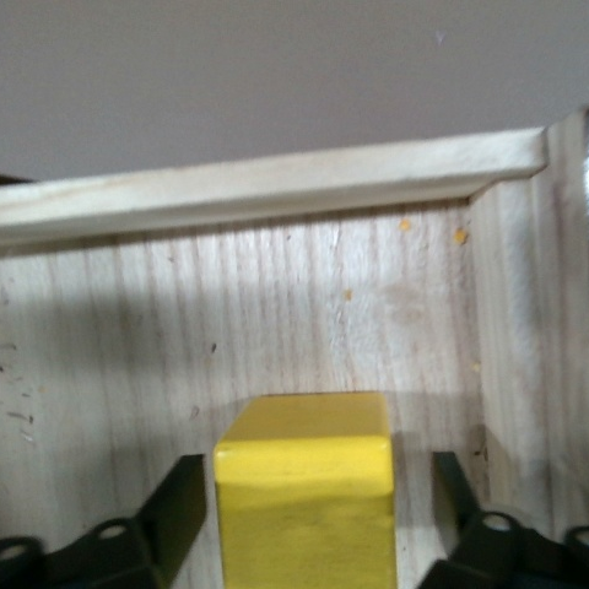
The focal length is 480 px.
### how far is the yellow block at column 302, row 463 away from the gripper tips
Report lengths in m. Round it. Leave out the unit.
0.04

